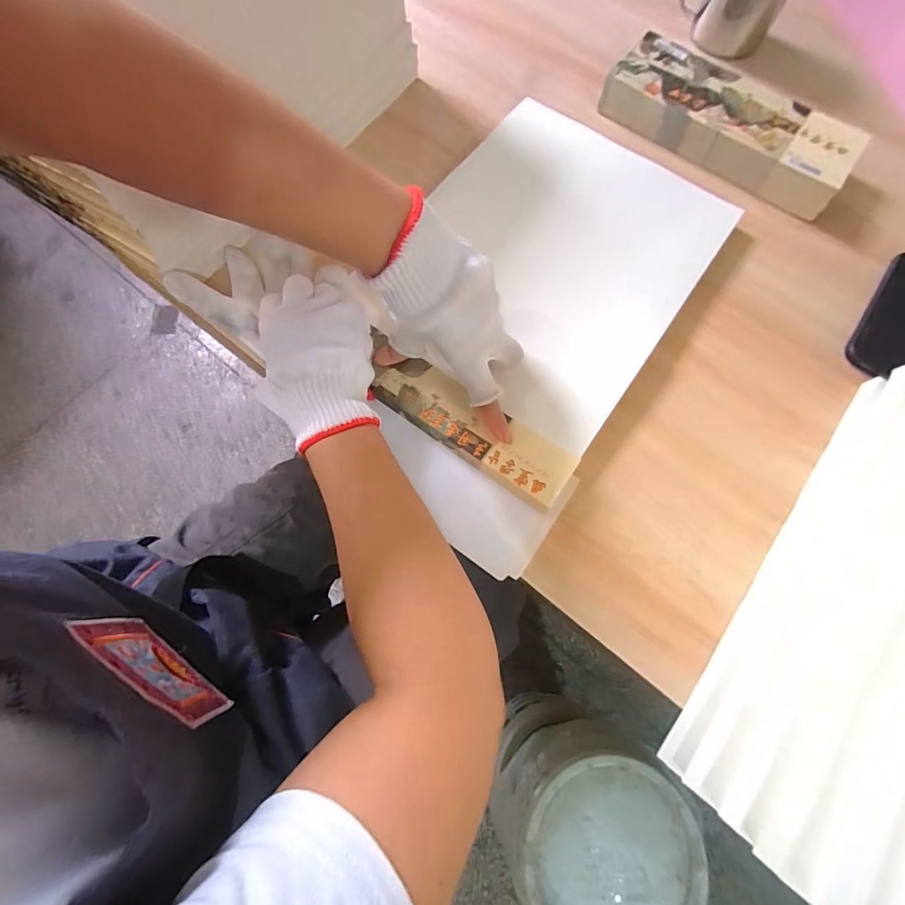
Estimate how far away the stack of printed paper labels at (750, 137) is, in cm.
46.4
